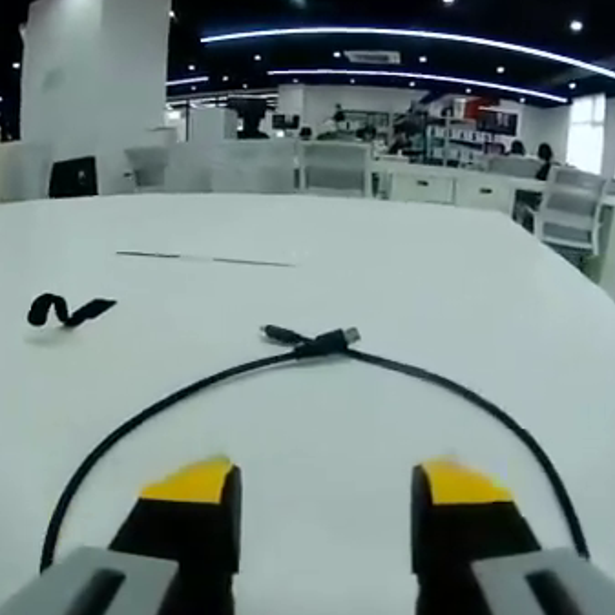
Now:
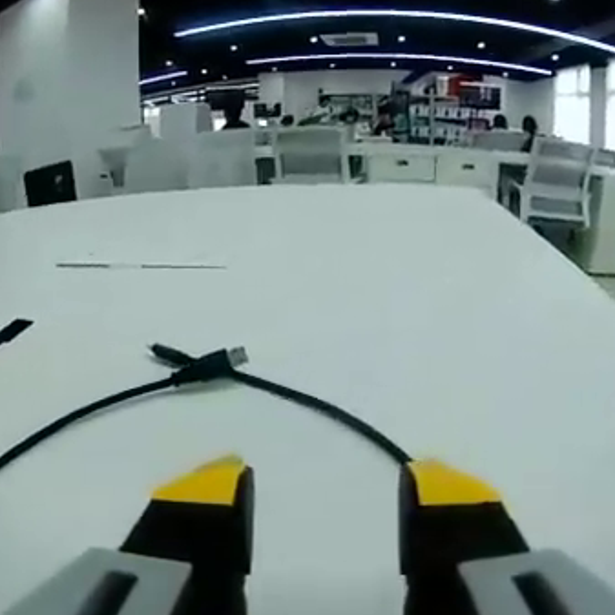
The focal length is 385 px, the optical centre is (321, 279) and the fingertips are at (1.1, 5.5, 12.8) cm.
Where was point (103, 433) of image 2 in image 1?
[219, 404]
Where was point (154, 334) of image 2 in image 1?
[248, 320]
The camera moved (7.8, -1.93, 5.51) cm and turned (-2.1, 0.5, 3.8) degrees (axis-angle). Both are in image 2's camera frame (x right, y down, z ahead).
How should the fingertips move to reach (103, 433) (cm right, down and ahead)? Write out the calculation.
Match in image 1: (219, 404)
Lens distortion: too large to triangulate
Depth by eye: about 19.5 cm
Right of the camera: about -13.4 cm
Down from the camera: about 9.4 cm
Offset = (right, down, depth) - fingertips = (-13.4, 9.4, 19.5) - (1.1, 5.5, 12.8) = (-14.5, 3.9, 6.7) cm
Is that point where the fingertips would close? no
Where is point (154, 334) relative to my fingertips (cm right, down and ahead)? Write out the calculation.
Match in image 1: (248, 320)
Lens distortion: too large to triangulate
Depth by eye: about 30.6 cm
Right of the camera: about -14.4 cm
Down from the camera: about 4.7 cm
Offset = (right, down, depth) - fingertips = (-14.4, 4.7, 30.6) - (1.1, 5.5, 12.8) = (-15.5, -0.8, 17.8) cm
Is that point where the fingertips would close? no
